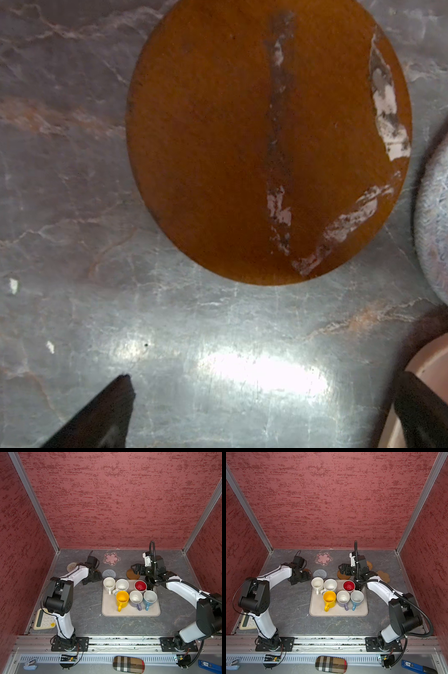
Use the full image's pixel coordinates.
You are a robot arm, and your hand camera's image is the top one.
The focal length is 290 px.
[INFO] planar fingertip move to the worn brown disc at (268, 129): right by 2 millimeters and up by 70 millimeters
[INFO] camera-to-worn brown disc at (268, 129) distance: 109 millimeters
